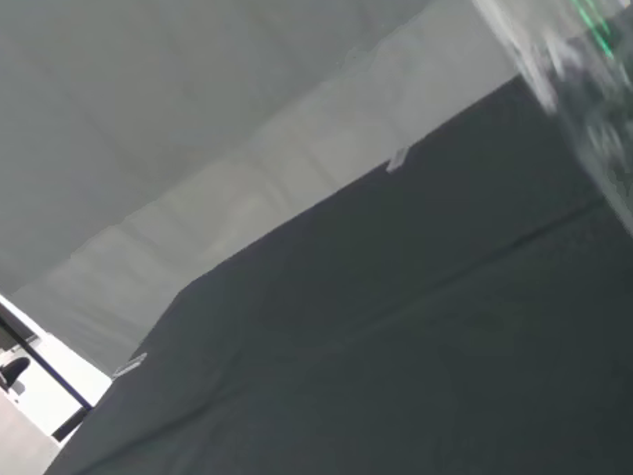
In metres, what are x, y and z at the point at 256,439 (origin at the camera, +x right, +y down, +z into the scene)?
(-0.037, 0.127, 0.533)

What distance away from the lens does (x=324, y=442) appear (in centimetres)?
47.0

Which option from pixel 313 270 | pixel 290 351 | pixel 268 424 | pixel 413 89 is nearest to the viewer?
pixel 268 424

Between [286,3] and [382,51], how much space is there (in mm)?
215

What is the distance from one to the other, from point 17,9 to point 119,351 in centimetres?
91.6

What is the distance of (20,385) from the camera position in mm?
3044

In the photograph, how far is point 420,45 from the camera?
1680mm

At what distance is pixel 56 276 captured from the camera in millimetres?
2174

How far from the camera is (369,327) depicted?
1.820 feet

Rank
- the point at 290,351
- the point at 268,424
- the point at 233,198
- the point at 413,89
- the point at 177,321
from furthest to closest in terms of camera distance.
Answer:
the point at 233,198, the point at 413,89, the point at 177,321, the point at 290,351, the point at 268,424

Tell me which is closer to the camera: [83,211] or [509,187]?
[509,187]

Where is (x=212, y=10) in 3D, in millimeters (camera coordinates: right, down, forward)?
(-210, -461, 1727)

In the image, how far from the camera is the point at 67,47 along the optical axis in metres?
1.832

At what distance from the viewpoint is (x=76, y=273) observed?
2.157 meters

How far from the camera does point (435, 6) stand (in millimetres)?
1632

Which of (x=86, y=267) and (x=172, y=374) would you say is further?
(x=86, y=267)

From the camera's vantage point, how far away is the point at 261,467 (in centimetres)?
49.9

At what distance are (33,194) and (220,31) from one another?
65.2 centimetres

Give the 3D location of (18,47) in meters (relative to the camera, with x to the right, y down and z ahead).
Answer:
(-0.640, -0.410, 1.857)

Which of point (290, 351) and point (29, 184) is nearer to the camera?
point (290, 351)

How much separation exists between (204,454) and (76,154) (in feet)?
4.976

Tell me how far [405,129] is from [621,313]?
1423mm

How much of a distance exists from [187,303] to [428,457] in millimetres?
575
